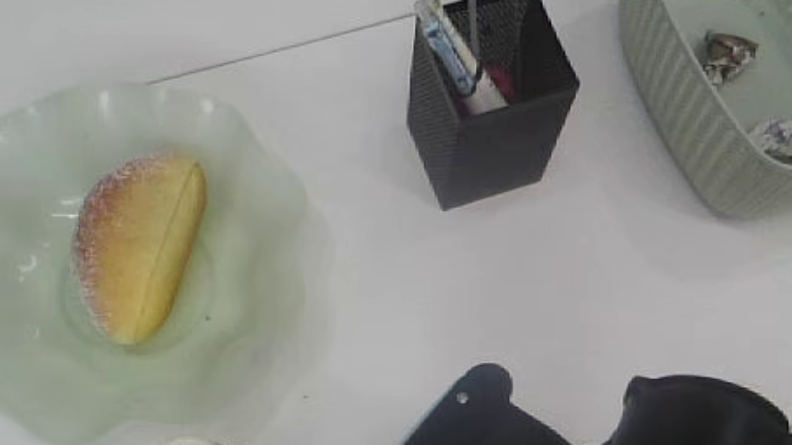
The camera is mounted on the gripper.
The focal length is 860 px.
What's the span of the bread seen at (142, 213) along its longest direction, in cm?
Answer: That's around 10.8 cm.
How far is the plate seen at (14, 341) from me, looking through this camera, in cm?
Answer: 49.4 cm.
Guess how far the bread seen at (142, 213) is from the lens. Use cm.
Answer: Close to 48.3 cm.
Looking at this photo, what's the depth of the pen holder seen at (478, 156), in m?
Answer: Approximately 0.503 m.
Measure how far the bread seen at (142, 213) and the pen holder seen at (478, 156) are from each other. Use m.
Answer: I get 0.195 m.
